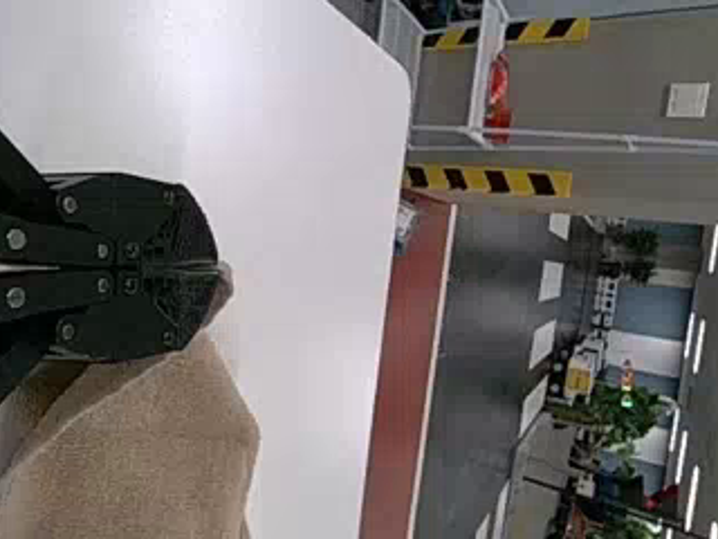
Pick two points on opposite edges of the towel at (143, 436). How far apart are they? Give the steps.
True size ~ 12.9 cm
Endpoints: (32, 436), (259, 436)
Size in the image = 259 - 32 = 227 px
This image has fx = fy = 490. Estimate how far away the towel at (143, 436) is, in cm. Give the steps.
Distance from the camera = focal length * true size / size in the image = 490 * 12.9 / 227 = 27.8 cm
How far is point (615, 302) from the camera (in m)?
12.90
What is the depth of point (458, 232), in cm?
333.7
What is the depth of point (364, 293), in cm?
56.3
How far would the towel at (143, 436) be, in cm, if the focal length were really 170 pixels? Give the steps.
Distance from the camera = focal length * true size / size in the image = 170 * 12.9 / 227 = 9.7 cm
